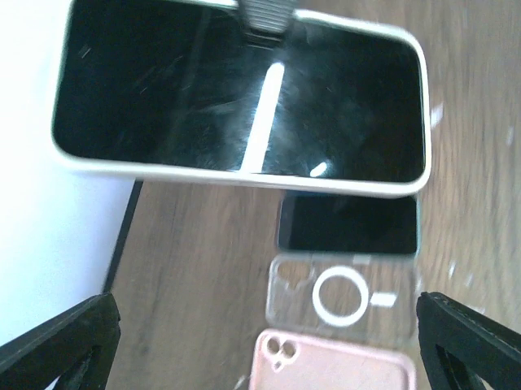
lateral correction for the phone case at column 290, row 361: right
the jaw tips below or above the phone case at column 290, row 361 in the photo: above
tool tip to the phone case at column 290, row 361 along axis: 15.3 centimetres
